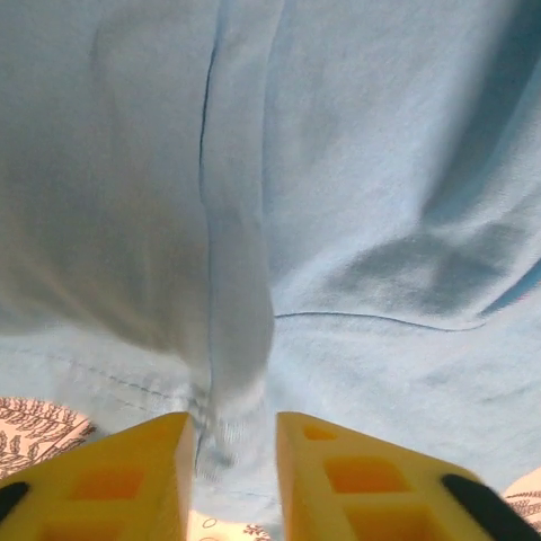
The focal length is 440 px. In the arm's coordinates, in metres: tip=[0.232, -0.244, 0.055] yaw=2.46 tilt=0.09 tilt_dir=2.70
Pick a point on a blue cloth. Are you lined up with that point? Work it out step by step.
Blue cloth: pixel (234, 213)
Going straight down, the gripper lands at: (223, 343)
Gap right in the picture ≈ 0.003 m
Gap up in the picture ≈ 0.037 m
Picture right, in the arm's axes = (cos(yaw), sin(yaw)) = (cos(2.46), sin(2.46)) = (-0.777, 0.630)
Picture up, in the arm's axes = (-sin(yaw), cos(yaw)) = (-0.630, -0.777)
Move = gap right * picture right + gap up * picture up = 0.003 * (-0.777, 0.630) + 0.037 * (-0.630, -0.777) = (-0.026, -0.027) m
New position = tip + move = (0.232, -0.244) + (-0.026, -0.027) = (0.206, -0.271) m
Length of the move = sqrt((-0.026)^2 + (-0.027)^2) = 0.037 m
Lined up (within 0.02 m)? 0.037 >= 0.02, so no
